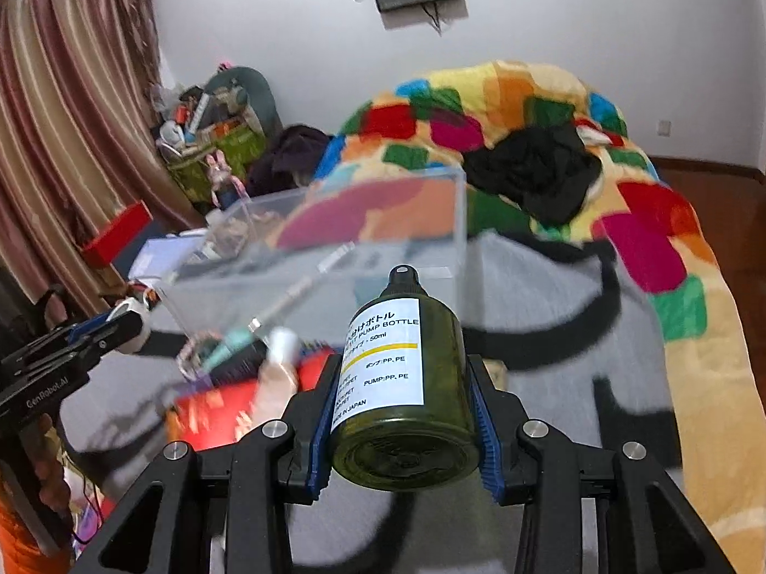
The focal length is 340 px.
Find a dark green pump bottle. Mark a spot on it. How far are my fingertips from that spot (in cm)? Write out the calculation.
Where the fingertips would meet: at (403, 374), depth: about 12.9 cm
Dark green pump bottle: at (403, 426), depth: about 7.2 cm
Forward = object depth - fingertip depth = 7.2 - 12.9 = -5.7 cm
Right of the fingertips: about 0.0 cm
Down from the fingertips: about -0.4 cm
Distance = sqrt(forward^2 + right^2 + down^2) = sqrt((-5.7)^2 + 0.0^2 + (-0.4)^2) = 5.7 cm
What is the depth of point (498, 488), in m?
0.06
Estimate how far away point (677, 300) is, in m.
0.34
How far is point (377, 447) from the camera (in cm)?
7.9
